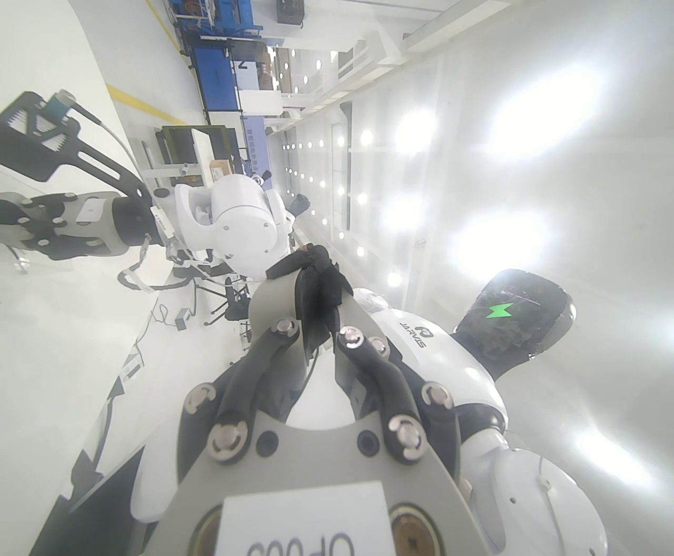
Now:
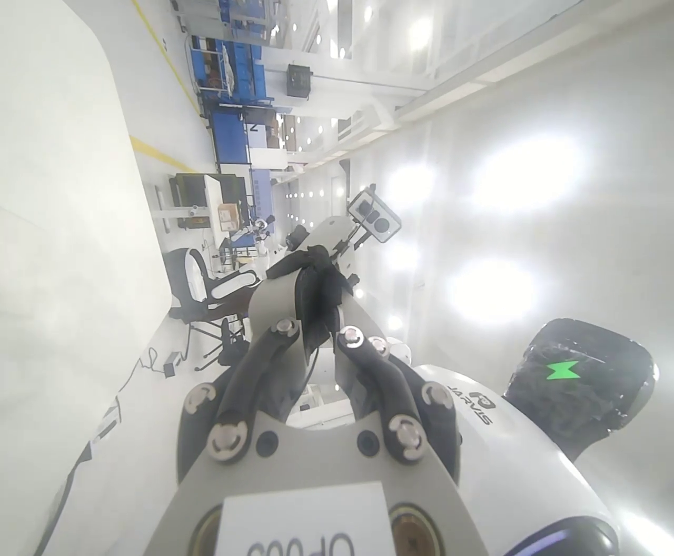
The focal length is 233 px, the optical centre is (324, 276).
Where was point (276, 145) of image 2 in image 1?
[269, 86]
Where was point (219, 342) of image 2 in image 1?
[224, 299]
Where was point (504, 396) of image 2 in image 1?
[453, 332]
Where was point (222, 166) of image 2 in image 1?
[211, 114]
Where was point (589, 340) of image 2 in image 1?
[525, 286]
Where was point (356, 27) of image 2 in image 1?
out of view
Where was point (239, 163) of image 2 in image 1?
[229, 110]
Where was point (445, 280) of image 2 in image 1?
[447, 236]
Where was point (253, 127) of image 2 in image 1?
[241, 64]
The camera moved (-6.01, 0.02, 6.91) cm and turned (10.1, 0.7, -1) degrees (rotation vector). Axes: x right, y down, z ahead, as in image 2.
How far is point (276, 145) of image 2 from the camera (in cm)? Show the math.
In image 1: (269, 86)
Lens distortion: small
Corrected for the turn = (269, 86) rotated by (-10.1, -0.7, 1) degrees = (275, 145)
Shift in x = 275 - 276 = -1 px, too small to triangulate
Estimated depth ≈ 697.8 cm
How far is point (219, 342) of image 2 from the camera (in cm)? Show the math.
In image 1: (224, 299)
Lens distortion: small
Corrected for the turn = (224, 299) rotated by (-10.1, -0.7, 1) degrees = (216, 340)
Shift in x = 216 - 219 = -3 px, too small to triangulate
Estimated depth ≈ 405.3 cm
